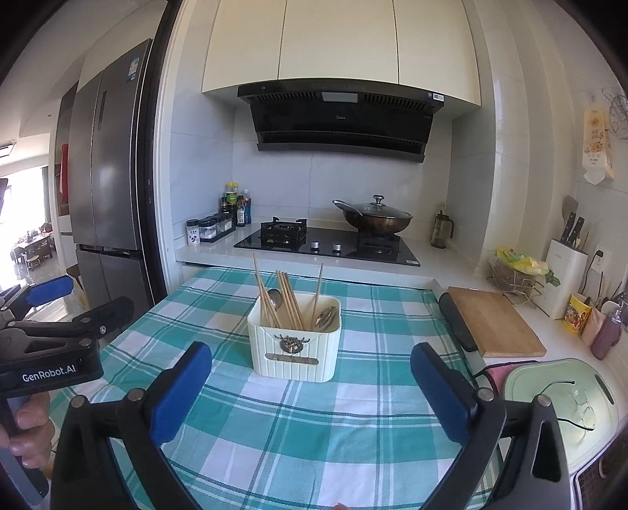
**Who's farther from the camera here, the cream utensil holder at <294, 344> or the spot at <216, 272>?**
The spot at <216, 272>.

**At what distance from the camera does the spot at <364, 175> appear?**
Approximately 120.5 cm.

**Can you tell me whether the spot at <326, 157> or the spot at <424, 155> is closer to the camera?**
The spot at <424, 155>.

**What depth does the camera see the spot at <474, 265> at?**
Approximately 82.1 cm.

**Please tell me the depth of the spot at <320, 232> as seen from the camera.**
Approximately 122.4 cm.

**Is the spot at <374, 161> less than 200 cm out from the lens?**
Yes.

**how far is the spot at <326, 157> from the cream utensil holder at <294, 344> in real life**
Approximately 110.7 cm.

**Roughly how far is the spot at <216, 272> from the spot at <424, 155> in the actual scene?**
Approximately 110.7 cm.

